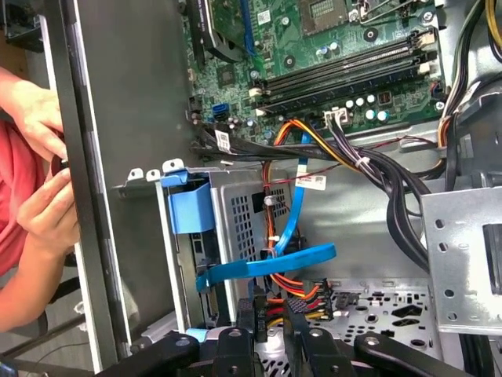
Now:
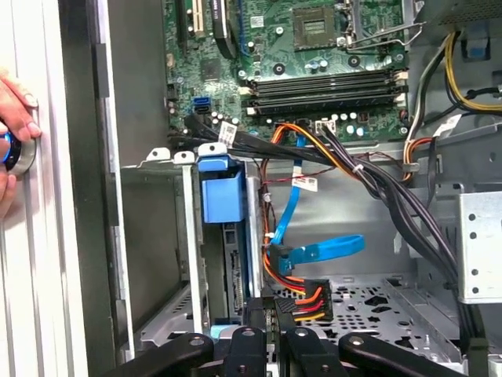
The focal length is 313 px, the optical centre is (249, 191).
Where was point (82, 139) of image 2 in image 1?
[77, 168]
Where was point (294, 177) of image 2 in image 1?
[298, 176]
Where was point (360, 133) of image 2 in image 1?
[382, 118]
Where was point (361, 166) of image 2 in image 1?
[365, 159]
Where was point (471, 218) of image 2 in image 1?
[438, 225]
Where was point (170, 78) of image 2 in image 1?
[193, 91]
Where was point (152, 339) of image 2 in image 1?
[149, 335]
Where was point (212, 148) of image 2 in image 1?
[172, 164]
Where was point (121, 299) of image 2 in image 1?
[118, 301]
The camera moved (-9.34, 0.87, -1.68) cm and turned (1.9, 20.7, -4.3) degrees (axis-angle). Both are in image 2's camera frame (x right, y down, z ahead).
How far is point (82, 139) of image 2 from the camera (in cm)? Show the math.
Match in image 1: (77, 168)
Lens distortion: small
Corrected for the turn = (77, 168) rotated by (-1.9, -20.7, 4.3) degrees = (-113, 150)
Parallax in x = -113 - 82 = -195 px
Pixels from centre = -113 - 249 = -362 px
Depth = (focal length * move right - pixels from centre * move ahead) / parallax = (313 * (-9.34) - (-362) * (-1.68)) / (-195) = (-2923.42 - 608.16) / (-195) = -3531.58 / (-195) = 18.1 cm
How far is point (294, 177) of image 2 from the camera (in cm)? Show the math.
Match in image 1: (298, 176)
Lens distortion: small
Corrected for the turn = (298, 176) rotated by (-1.9, -20.7, 4.3) degrees = (184, 186)
Parallax in x = 184 - 294 = -110 px
Pixels from centre = 184 - 249 = -65 px
Depth = (focal length * move right - pixels from centre * move ahead) / parallax = (313 * (-9.34) - (-65) * (-1.68)) / (-110) = (-2923.42 - 109.2) / (-110) = -3032.62 / (-110) = 27.6 cm
